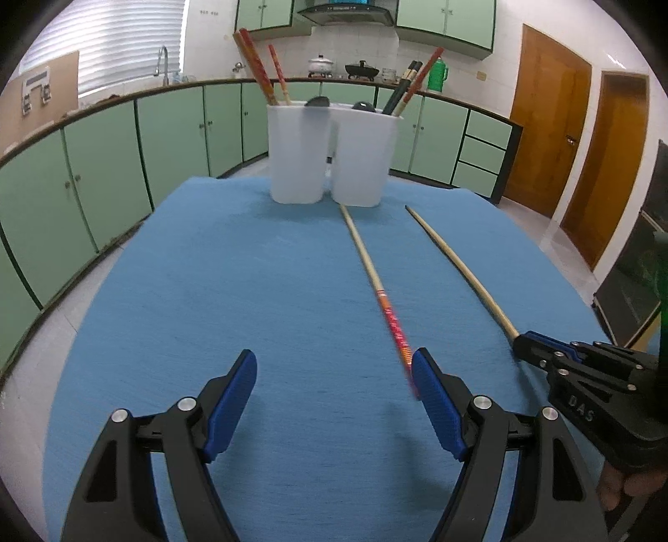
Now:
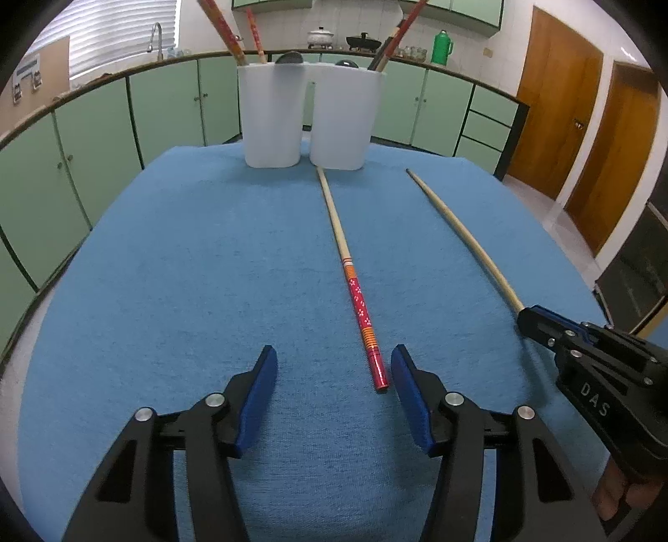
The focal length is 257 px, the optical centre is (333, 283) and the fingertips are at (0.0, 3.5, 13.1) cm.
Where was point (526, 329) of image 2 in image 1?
[521, 354]
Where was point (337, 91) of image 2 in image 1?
[360, 135]
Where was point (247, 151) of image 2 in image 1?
[273, 187]
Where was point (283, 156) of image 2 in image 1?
[308, 193]
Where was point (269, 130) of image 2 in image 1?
[296, 168]
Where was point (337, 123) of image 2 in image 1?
[359, 164]
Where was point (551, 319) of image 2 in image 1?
[542, 343]
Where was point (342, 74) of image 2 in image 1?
[365, 119]
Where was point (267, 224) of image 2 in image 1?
[304, 259]
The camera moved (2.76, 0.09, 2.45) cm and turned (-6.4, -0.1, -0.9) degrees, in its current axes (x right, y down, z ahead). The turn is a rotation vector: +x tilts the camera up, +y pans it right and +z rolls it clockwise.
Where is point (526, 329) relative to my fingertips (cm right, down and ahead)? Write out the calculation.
Match in image 1: (521, 354)
Lens distortion: too large to triangulate
Estimated depth ~ 13.5 cm
Right of the camera ~ 13.0 cm
Down from the camera ~ 3.1 cm
Offset = (right, down, depth) - fingertips = (13.0, 3.1, 13.5) - (0.0, 3.5, 13.1) = (13.0, -0.4, 0.4) cm
Between the fingers? no
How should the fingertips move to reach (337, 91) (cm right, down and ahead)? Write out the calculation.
Match in image 1: (360, 135)
Lens distortion: too large to triangulate
Estimated depth ~ 19.8 cm
Right of the camera ~ 0.3 cm
Down from the camera ~ -18.8 cm
Offset = (right, down, depth) - fingertips = (0.3, -18.8, 19.8) - (0.0, 3.5, 13.1) = (0.3, -22.3, 6.7) cm
Between the fingers? no
